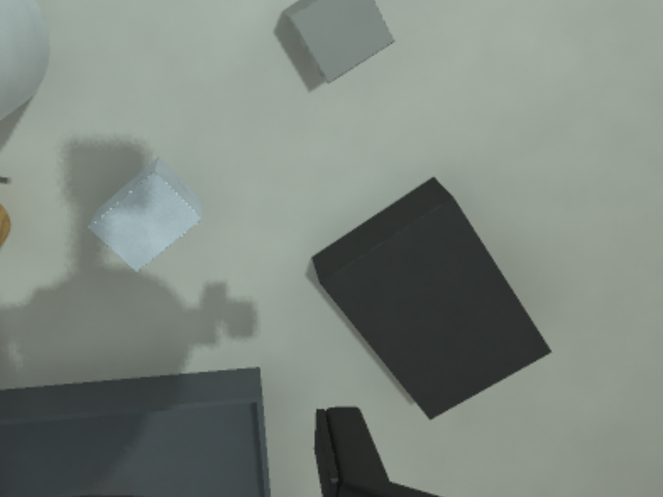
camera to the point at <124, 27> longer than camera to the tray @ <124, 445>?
No.
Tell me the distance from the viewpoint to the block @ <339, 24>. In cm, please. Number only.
27.3
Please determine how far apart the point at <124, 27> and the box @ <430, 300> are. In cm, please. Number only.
22.8
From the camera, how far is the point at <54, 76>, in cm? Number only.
29.2
